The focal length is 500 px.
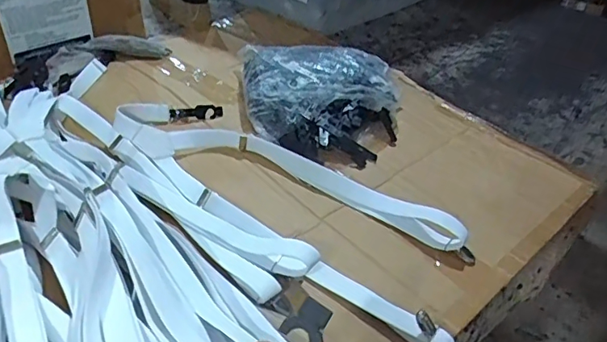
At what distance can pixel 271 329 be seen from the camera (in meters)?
0.480

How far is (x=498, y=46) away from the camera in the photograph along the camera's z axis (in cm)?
109.6

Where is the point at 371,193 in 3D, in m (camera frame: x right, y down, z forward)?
(0.088, 0.030, 0.646)

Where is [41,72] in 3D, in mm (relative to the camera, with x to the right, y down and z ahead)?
(-415, -157, 795)

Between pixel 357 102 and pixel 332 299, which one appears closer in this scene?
pixel 332 299

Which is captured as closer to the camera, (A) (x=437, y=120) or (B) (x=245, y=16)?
(A) (x=437, y=120)

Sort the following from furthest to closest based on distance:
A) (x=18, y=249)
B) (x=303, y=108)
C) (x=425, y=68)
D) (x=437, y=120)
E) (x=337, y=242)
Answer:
(x=425, y=68), (x=437, y=120), (x=303, y=108), (x=337, y=242), (x=18, y=249)

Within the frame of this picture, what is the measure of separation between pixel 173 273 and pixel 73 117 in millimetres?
309

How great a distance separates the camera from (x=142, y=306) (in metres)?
0.435

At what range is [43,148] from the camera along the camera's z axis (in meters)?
0.571

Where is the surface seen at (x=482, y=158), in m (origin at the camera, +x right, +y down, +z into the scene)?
(0.265, -0.019, 0.745)

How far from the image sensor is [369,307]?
518 mm

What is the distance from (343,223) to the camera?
0.621 meters

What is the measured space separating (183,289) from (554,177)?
55.4 centimetres

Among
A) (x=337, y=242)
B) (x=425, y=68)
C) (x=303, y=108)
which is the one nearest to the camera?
(x=337, y=242)

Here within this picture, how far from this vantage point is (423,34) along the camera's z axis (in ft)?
3.600

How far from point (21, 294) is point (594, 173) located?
767 mm

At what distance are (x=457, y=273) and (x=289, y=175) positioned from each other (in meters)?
0.246

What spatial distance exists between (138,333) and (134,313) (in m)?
0.022

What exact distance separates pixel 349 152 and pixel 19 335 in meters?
0.453

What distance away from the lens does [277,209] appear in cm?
63.9

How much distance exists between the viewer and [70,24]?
33.24 inches

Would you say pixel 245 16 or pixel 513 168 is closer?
pixel 513 168
